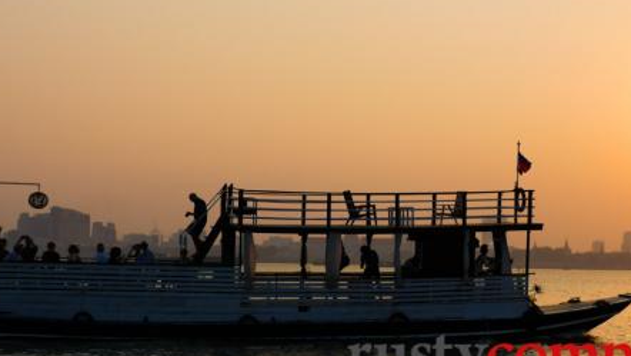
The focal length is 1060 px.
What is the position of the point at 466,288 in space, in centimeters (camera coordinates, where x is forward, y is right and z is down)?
(2895, 413, 301)

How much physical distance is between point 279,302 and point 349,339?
6.99 feet

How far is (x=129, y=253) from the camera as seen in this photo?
2871 centimetres

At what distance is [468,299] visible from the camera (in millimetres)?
28933

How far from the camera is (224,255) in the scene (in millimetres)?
28721

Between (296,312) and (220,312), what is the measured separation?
203cm

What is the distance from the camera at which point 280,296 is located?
28530 mm

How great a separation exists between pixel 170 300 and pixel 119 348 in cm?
217

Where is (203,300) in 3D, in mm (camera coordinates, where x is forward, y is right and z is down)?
(28127, -2949, 3237)

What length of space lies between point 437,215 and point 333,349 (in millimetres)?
4679

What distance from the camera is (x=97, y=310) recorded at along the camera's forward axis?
2808cm

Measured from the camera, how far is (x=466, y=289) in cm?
2896

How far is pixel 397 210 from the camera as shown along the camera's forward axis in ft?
95.9

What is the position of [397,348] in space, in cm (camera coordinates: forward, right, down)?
(2821, 219, 452)

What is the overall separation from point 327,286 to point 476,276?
413 centimetres

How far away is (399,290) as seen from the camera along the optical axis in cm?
2874

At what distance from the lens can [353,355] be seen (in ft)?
90.5

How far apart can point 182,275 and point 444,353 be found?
7.26 metres
